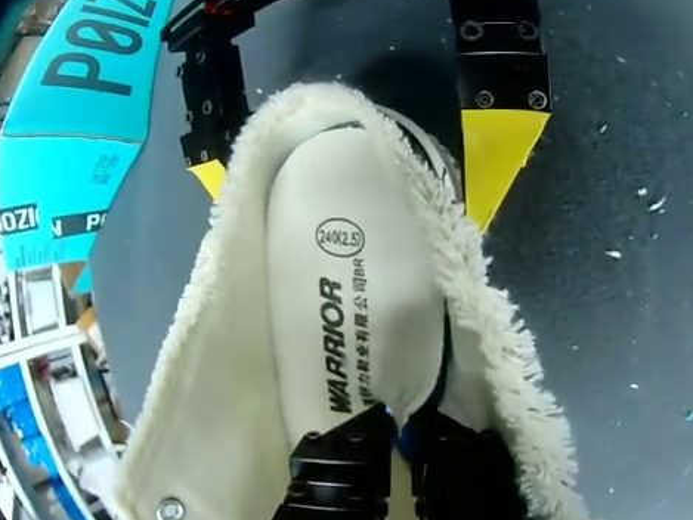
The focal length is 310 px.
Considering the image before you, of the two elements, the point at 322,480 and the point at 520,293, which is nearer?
the point at 322,480

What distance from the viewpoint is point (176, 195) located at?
0.19 m

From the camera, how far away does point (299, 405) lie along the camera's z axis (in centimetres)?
10.6

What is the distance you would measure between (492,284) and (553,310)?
0.02 meters

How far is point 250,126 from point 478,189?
0.06 meters

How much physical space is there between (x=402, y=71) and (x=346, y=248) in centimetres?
7.7

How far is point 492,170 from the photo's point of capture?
0.206 feet

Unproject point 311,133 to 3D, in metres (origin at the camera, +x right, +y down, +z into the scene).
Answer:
(-0.012, -0.038, 0.089)

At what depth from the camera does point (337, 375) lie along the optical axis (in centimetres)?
9.9

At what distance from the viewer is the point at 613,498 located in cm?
6.5

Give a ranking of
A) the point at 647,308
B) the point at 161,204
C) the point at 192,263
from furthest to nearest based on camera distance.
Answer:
the point at 161,204 → the point at 192,263 → the point at 647,308

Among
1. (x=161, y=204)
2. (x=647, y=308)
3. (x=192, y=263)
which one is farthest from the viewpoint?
(x=161, y=204)

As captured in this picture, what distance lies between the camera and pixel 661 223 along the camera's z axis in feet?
0.21

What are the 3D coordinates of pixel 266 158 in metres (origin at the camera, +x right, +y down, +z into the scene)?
(-0.025, -0.031, 0.090)

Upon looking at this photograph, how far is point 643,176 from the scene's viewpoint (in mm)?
65

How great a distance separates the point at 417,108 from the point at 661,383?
0.454 ft

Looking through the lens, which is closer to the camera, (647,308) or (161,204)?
(647,308)

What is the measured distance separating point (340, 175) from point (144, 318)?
0.802 ft

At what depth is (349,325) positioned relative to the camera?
9.5 cm

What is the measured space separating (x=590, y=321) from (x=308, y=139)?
0.11m

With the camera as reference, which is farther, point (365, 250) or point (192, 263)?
point (192, 263)

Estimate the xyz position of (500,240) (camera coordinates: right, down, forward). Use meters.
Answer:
(0.050, -0.007, 0.093)

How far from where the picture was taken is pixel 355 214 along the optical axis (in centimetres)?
8.8
